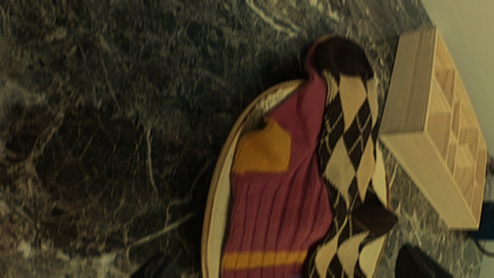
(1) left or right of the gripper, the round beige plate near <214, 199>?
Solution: left
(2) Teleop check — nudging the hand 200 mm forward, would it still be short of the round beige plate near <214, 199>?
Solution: no
